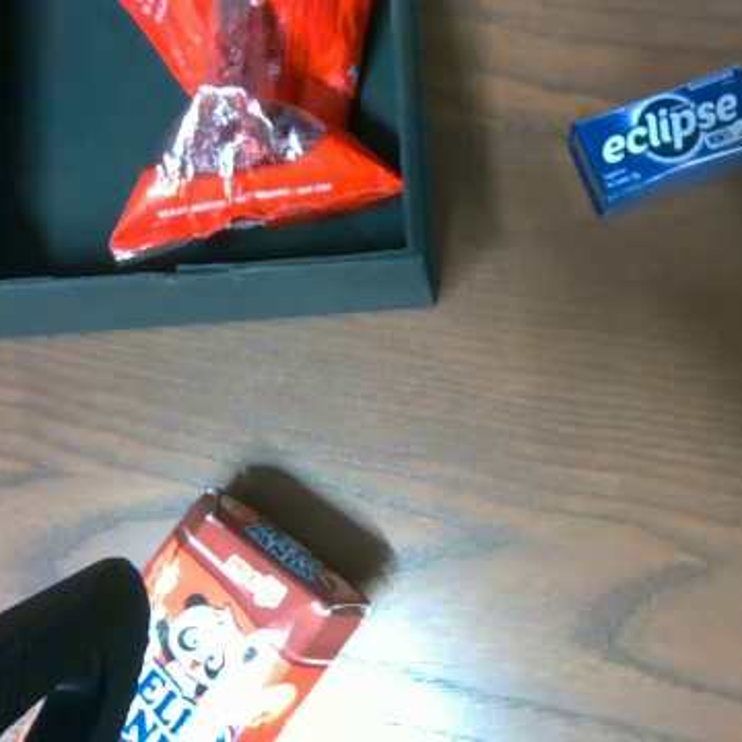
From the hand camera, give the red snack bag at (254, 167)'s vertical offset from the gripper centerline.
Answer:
Moving 3.6 cm up aligns it.
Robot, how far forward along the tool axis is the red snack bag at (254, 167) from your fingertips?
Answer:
Roughly 17.9 cm.
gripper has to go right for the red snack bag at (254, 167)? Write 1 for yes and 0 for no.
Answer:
0
